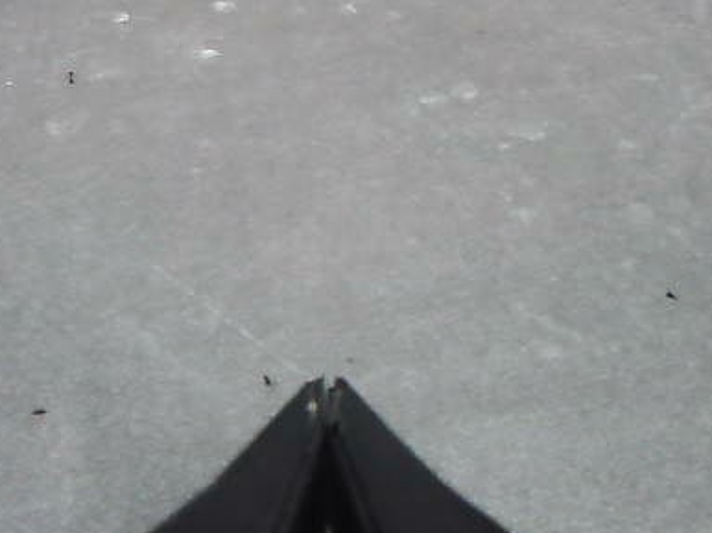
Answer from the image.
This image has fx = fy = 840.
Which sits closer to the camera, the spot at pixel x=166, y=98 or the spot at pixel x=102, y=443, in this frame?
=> The spot at pixel x=102, y=443
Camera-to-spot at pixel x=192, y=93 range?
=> 43.2cm
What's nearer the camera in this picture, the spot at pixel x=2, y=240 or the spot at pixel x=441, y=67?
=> The spot at pixel x=2, y=240
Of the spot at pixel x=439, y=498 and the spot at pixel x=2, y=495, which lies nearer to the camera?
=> The spot at pixel x=439, y=498
